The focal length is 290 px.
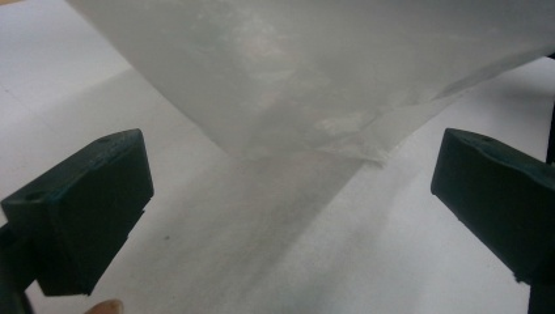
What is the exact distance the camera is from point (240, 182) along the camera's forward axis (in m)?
0.172

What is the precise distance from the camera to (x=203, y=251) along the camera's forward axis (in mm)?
143

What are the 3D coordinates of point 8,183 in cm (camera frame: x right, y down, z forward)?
(-15.1, 1.5, 15.8)

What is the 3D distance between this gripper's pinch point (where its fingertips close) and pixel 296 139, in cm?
9.0

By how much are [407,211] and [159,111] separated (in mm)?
178

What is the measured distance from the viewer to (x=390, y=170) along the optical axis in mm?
188

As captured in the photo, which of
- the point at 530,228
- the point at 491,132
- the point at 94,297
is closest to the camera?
the point at 530,228

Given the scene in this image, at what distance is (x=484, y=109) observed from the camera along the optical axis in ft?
0.809

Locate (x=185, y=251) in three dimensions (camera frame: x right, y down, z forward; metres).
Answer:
(-0.047, 0.047, 0.142)

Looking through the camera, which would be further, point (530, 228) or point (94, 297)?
point (94, 297)

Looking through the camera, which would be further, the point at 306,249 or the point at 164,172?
the point at 164,172

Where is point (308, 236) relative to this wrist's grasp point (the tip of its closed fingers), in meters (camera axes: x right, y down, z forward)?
(0.012, 0.047, 0.046)

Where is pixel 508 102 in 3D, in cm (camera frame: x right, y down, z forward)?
(21.1, -5.0, 25.8)

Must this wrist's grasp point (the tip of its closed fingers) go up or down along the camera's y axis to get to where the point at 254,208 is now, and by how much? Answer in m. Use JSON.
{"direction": "down", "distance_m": 0.034}

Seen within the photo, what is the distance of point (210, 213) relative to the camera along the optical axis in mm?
157

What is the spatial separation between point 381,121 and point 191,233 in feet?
0.513

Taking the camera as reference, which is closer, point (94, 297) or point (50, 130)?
point (94, 297)

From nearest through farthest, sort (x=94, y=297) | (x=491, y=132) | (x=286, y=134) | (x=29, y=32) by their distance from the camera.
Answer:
(x=94, y=297)
(x=286, y=134)
(x=491, y=132)
(x=29, y=32)

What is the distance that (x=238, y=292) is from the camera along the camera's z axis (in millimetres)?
132

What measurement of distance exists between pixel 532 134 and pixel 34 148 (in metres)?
0.363

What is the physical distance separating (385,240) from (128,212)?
132 millimetres

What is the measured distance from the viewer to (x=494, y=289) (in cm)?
14.3

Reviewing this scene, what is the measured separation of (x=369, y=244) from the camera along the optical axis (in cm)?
15.4

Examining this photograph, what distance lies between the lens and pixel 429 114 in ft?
0.747

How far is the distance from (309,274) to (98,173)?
0.360 feet

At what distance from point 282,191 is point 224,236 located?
4.3 centimetres

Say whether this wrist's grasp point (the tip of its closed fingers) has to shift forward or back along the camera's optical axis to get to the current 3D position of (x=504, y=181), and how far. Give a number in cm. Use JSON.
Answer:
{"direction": "back", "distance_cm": 4.3}
